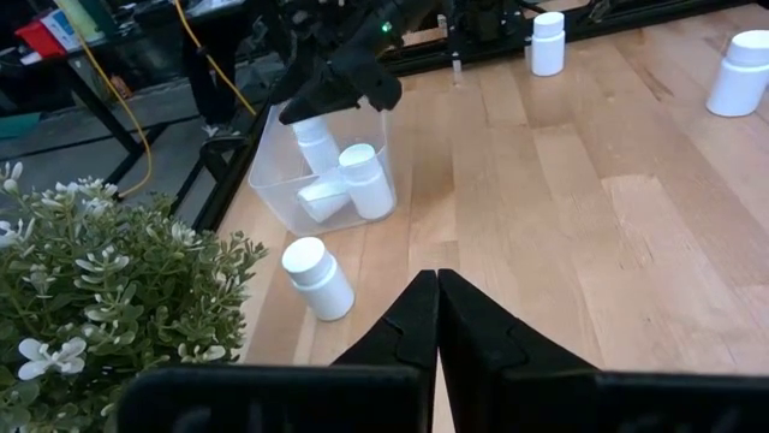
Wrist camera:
* **the bottle at pixel [308, 262] grasp width:** 37 mm.
